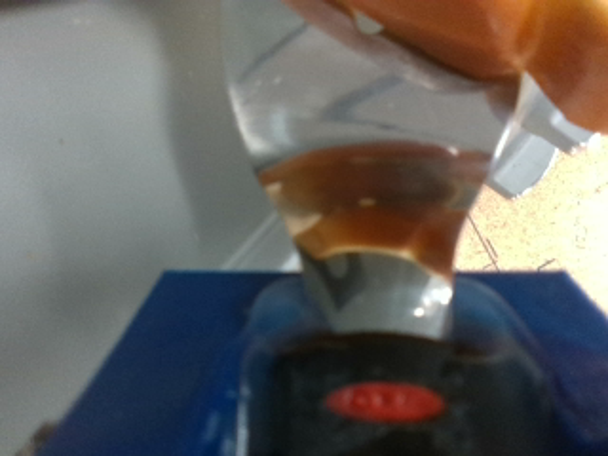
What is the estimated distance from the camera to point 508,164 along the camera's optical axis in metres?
0.26

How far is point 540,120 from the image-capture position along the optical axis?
20.5 cm

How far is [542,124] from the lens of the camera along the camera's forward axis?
20.6 centimetres

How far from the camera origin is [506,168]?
0.26m

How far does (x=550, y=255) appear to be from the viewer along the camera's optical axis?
1.255 ft

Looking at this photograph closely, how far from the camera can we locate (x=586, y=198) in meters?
0.39

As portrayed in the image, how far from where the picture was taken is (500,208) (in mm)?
384

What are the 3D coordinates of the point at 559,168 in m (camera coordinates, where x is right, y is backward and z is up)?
(0.164, -0.391, 0.039)

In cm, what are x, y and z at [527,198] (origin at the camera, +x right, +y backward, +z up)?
(14.1, -38.6, 1.9)

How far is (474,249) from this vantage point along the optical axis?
0.38 m

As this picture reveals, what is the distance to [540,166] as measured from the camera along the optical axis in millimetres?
262

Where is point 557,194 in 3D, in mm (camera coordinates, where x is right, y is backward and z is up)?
(162, -389, 21)
